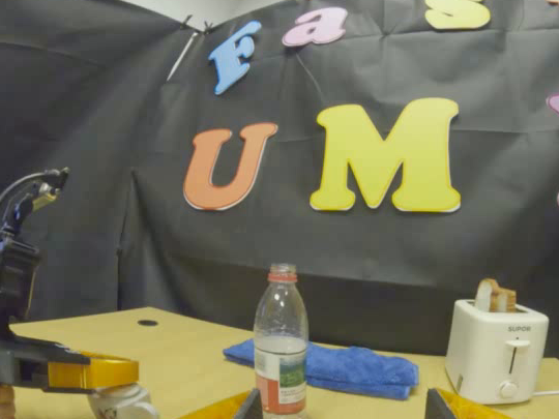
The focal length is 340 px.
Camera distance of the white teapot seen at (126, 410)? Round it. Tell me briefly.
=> That's 0.26 metres.
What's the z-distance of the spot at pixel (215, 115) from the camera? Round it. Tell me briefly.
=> I'd estimate 1.16 metres.
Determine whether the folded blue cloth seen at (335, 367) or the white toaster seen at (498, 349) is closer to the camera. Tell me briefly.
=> The white toaster, I think.
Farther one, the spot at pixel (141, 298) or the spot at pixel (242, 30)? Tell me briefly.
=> Looks like the spot at pixel (242, 30).
